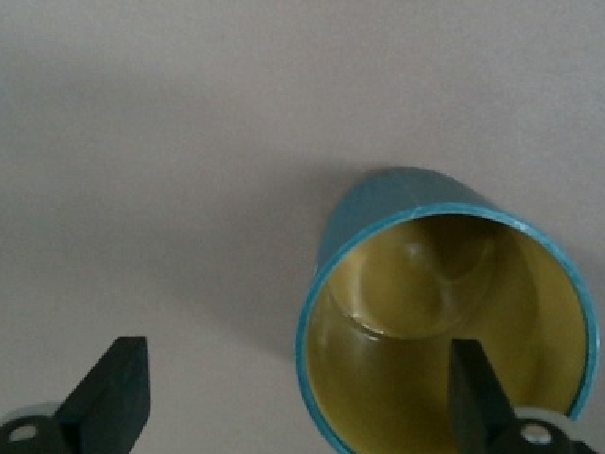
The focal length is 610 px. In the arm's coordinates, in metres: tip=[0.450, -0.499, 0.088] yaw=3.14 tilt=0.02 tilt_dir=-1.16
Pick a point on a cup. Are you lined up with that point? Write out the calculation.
Cup: pixel (449, 295)
Where the gripper would land: (298, 380)
Offset right in the image ≈ 0.057 m
Offset up in the image ≈ -0.007 m, after correcting for the viewing angle (in raw pixels, the point is above the landing spot)
Image right, in the arm's axes = (cos(yaw), sin(yaw)) = (cos(3.14), sin(3.14)) = (-1.000, 0.002)
Image up, in the arm's axes = (-sin(yaw), cos(yaw)) = (-0.002, -1.000)
Move = offset right × image right + offset up × image up = 0.057 × (-1.000, 0.002) + (-0.007) × (-0.002, -1.000) = (-0.057, 0.007) m
Goal = tip + move = (0.450, -0.499) + (-0.057, 0.007) = (0.393, -0.492) m
Distance to move = √((-0.057)² + 0.007²) = 0.057 m
Lined up (within 0.02 m)? 0.057 ≥ 0.02, so no
